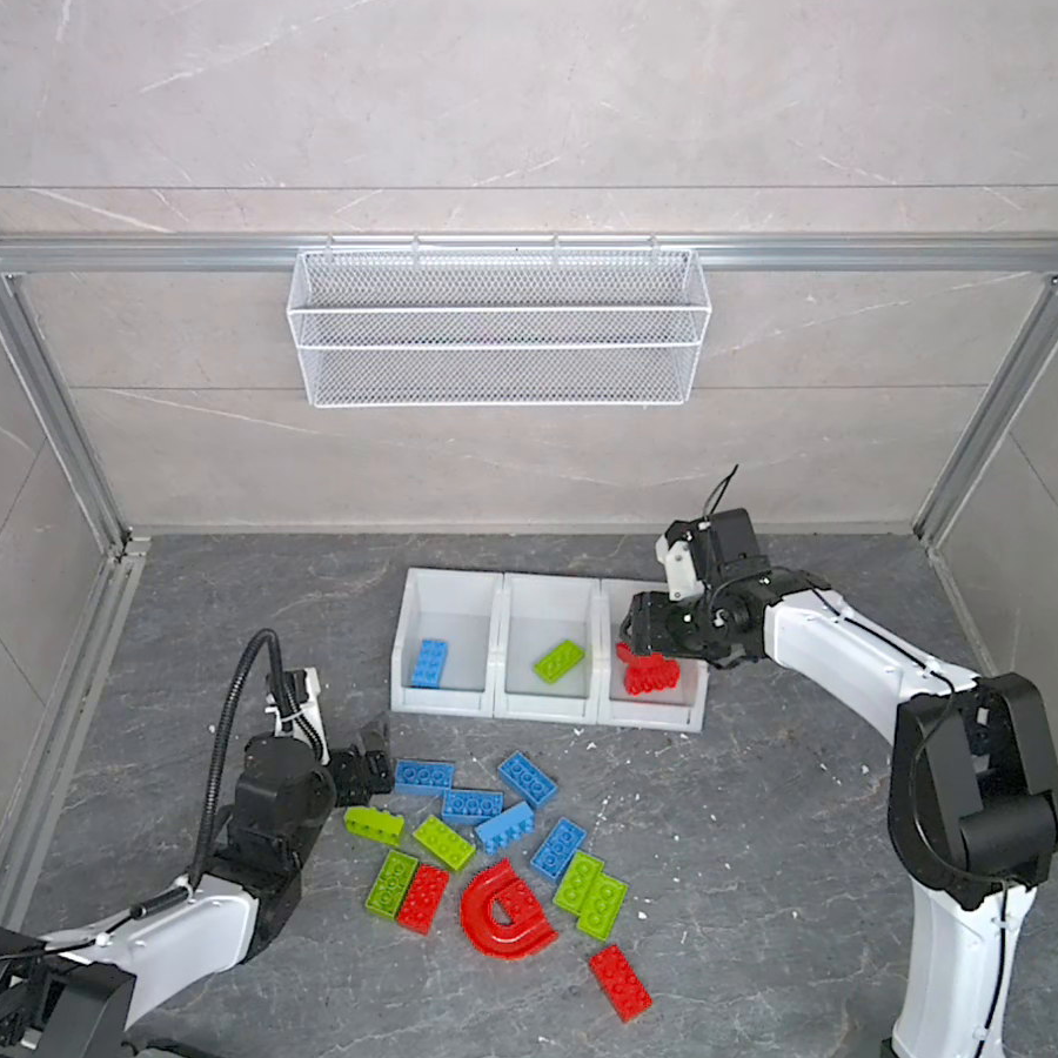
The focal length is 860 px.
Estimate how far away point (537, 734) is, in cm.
102.5
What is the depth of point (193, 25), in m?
0.777
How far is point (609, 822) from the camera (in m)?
0.951
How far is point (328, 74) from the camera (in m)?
0.808
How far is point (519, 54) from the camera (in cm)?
79.7
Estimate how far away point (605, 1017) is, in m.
0.823
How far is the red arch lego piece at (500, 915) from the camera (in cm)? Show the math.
Physical size ≈ 9.9 cm
Opposite edges: (472, 873), (528, 957)
Apparent size = √((528 − 472)² + (957 − 873)²) = 101 px
Depth = focal length × physical size ÷ apparent size = 860 × 9.9 ÷ 101 = 84.3 cm
